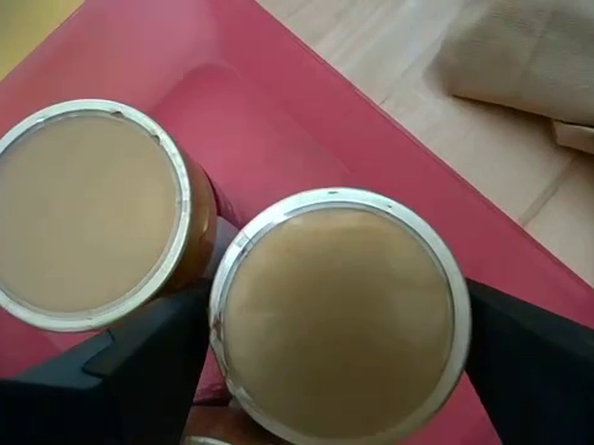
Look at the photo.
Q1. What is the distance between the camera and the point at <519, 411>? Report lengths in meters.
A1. 0.076m

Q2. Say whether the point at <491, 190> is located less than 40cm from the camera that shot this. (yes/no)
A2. Yes

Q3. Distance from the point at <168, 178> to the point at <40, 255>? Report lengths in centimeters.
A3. 3.8cm

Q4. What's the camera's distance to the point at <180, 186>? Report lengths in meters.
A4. 0.098m

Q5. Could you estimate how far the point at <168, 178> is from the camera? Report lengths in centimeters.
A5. 9.9cm

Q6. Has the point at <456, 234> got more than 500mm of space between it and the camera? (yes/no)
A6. No

